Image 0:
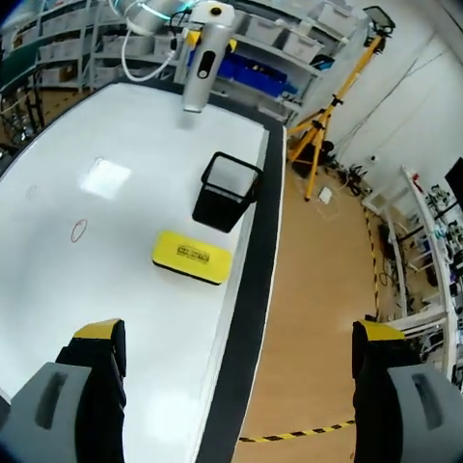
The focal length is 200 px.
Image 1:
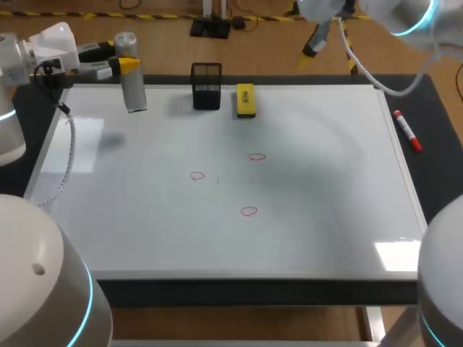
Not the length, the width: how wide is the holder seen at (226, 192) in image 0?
72 millimetres
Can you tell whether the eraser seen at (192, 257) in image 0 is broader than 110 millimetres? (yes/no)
No
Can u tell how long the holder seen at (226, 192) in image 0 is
118 millimetres
